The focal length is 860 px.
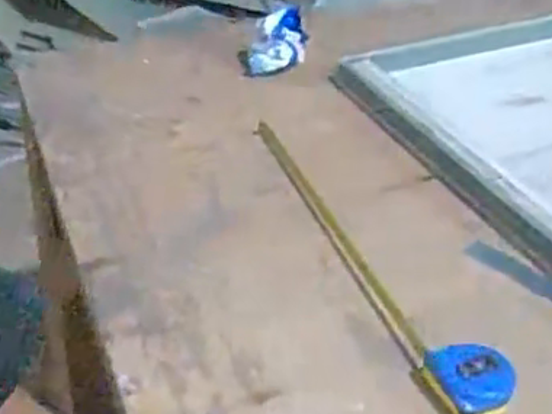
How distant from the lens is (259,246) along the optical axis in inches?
36.97

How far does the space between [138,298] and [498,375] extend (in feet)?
1.096

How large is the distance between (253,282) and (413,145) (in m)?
0.308

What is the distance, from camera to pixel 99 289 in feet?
2.756

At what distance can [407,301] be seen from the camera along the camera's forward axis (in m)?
0.852

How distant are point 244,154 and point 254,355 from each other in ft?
1.152

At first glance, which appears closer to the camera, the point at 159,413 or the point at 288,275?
the point at 159,413

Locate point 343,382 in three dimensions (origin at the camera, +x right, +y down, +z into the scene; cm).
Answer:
(5.8, 15.3, 77.4)

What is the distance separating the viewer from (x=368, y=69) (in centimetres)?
118.7

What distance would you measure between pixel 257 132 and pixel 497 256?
0.360 metres

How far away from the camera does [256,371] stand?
784mm

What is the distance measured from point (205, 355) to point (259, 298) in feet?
0.299

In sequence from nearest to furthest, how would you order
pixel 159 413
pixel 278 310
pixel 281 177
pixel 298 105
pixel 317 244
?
pixel 159 413 → pixel 278 310 → pixel 317 244 → pixel 281 177 → pixel 298 105

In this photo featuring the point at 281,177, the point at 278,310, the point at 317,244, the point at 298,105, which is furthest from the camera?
the point at 298,105

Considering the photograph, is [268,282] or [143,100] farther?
[143,100]

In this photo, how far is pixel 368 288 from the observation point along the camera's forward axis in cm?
83.2

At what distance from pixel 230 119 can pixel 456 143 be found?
11.63 inches

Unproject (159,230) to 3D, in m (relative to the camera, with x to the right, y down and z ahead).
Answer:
(-0.131, 0.025, 0.965)

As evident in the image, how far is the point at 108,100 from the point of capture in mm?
1235

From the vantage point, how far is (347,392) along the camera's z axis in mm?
764

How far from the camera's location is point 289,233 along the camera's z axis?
96.0 cm

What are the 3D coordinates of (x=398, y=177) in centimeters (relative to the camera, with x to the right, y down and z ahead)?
(14.4, -3.5, 102.9)

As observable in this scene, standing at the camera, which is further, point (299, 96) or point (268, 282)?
point (299, 96)
